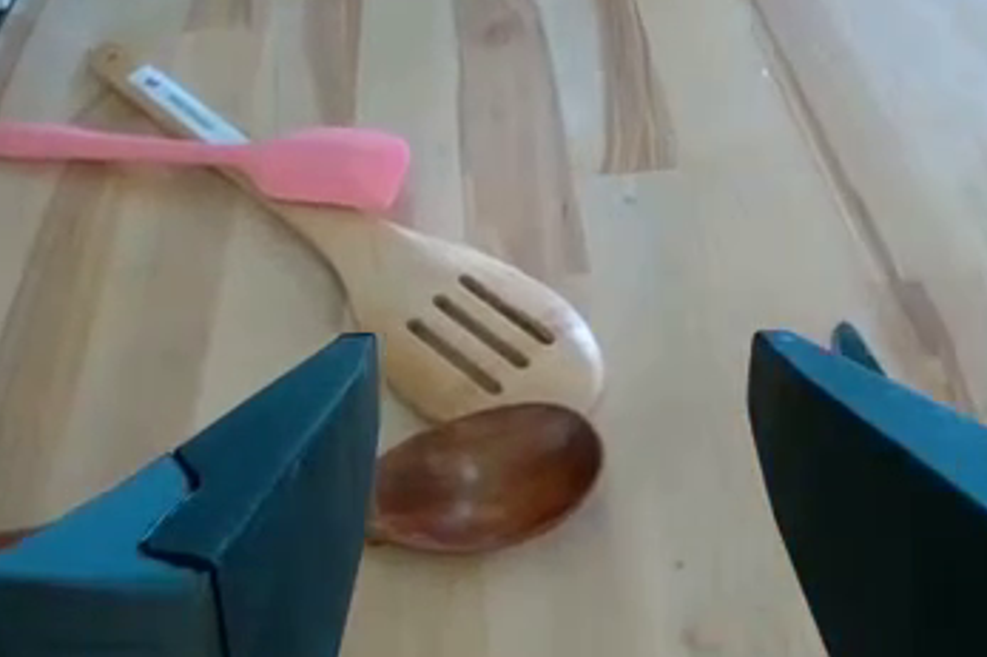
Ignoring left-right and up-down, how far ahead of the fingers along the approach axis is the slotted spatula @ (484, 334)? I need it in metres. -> approximately 0.175 m
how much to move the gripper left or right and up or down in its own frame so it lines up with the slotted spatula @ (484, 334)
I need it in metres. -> left 0.015 m and down 0.084 m
